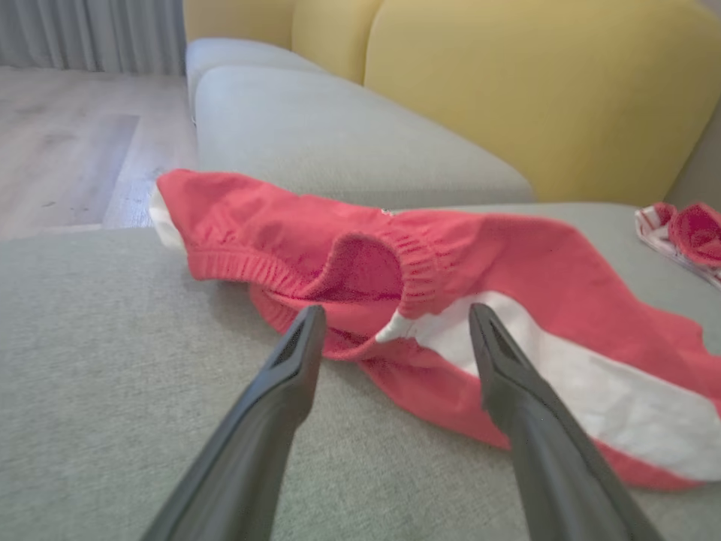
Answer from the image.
Compute the depth of pixel 179,340 in camera coordinates.
=> 7.4 in
depth of pixel 396,126
=> 29.7 in
Is pixel 166,429 more distant from the camera than 10 in? Reply YES or NO.
=> NO
Can you tell how far pixel 210,161 is from the camera?
=> 25.1 in
Which is farther out, pixel 193,371 or pixel 378,62?
=> Pixel 378,62
What's the straight distance from pixel 179,340 over to pixel 257,34?
=> 104.1 in
What is the distance between the camera and pixel 257,34?
=> 91.4 in
If you measured straight from pixel 210,161 to pixel 193,371 with a ruler, what would you get?
=> 21.4 in
